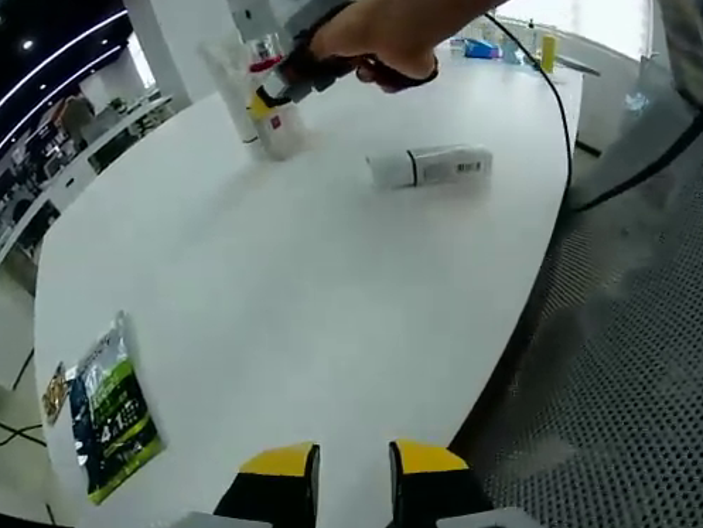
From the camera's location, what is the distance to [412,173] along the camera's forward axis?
26.7 centimetres

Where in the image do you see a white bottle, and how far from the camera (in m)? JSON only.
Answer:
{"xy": [430, 167], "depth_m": 0.263}

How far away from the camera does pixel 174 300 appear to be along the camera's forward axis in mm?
236

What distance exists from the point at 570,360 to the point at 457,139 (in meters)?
0.28

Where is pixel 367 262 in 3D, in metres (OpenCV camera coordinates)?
(0.012, -0.001, 0.223)

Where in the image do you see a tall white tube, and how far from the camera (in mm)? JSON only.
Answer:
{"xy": [228, 84], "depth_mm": 286}

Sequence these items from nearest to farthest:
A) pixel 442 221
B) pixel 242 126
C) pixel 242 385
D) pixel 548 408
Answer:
pixel 548 408
pixel 242 385
pixel 442 221
pixel 242 126

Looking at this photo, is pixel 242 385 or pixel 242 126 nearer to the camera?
pixel 242 385

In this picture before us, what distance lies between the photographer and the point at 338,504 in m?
0.12

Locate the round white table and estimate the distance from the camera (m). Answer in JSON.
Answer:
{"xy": [309, 289], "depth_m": 0.216}

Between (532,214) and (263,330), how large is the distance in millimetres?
246

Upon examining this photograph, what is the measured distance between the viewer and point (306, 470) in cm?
8.0

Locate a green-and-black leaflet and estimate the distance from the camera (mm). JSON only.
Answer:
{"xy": [111, 409], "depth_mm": 169}

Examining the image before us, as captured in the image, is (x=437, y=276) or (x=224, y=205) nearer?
(x=437, y=276)

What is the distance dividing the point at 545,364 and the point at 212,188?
1.305 ft

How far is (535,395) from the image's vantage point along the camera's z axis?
13.9 centimetres

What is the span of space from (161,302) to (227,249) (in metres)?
0.08

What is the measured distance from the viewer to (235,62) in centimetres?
27.9

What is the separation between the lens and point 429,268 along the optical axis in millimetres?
210

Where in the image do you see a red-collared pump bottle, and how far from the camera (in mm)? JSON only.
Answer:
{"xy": [263, 61], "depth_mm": 299}

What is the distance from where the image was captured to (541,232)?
21.7cm

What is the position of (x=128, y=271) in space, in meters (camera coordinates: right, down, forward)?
(-0.268, -0.002, 0.287)
